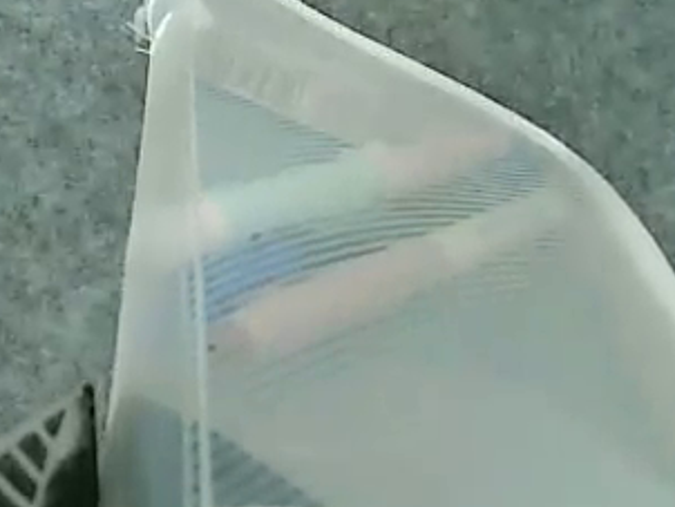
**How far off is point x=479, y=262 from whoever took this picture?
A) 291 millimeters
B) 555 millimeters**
A) 291 millimeters

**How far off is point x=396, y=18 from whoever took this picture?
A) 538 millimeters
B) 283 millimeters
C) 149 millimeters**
B) 283 millimeters

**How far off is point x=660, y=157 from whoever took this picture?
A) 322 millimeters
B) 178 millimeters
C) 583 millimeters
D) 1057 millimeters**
A) 322 millimeters

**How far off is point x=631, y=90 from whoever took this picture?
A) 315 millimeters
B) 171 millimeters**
A) 315 millimeters

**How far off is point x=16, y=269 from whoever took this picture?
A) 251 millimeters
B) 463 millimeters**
A) 251 millimeters

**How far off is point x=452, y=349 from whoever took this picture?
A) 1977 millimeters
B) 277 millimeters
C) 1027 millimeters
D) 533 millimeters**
B) 277 millimeters

